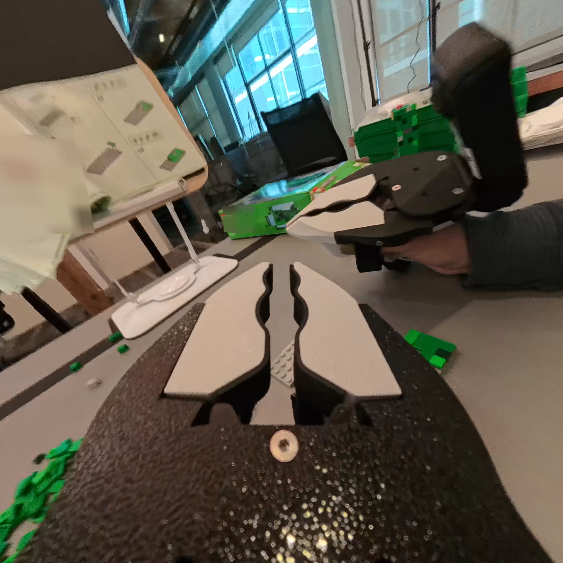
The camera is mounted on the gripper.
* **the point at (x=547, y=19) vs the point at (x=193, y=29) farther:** the point at (x=193, y=29)
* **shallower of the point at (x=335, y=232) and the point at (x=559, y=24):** the point at (x=335, y=232)
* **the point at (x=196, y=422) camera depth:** 0.06 m
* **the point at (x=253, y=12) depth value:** 4.07 m
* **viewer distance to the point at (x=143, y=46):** 4.07 m
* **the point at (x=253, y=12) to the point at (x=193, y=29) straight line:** 1.07 m
